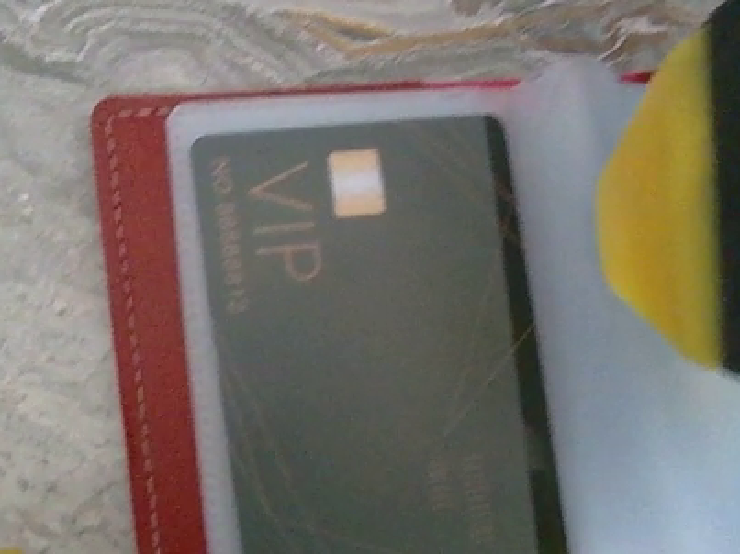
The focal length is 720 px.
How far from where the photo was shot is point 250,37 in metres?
0.134

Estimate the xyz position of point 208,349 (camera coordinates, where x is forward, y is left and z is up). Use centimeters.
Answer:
(11.6, 2.6, -1.2)

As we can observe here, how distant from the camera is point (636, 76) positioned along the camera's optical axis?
0.143 meters

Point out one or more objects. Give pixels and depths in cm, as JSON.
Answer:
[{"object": "dark VIP card", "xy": [373, 402], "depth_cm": 11.7}]

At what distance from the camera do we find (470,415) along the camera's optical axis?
0.392 ft

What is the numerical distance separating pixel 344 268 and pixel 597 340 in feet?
0.151

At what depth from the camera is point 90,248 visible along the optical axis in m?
0.125

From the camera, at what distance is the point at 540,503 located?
120mm

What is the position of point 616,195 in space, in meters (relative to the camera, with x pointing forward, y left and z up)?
(0.097, -0.033, 0.011)

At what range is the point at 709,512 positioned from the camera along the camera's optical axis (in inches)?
4.90

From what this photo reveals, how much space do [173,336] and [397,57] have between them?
2.60 inches

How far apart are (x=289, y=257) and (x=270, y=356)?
16 mm

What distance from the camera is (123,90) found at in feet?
0.424

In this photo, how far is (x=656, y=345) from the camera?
0.408 feet

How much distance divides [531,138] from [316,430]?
6.3 centimetres
